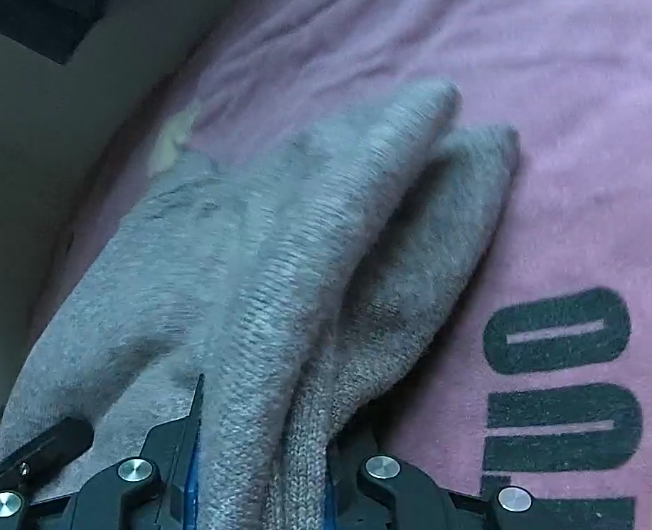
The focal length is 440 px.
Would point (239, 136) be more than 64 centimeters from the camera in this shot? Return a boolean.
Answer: false
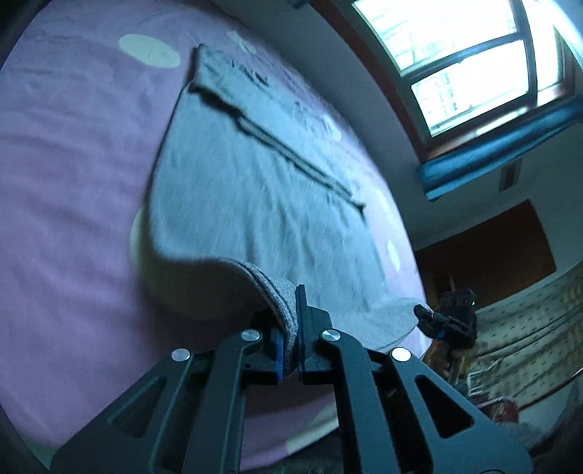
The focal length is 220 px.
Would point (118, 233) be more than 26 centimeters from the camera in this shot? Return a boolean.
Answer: false
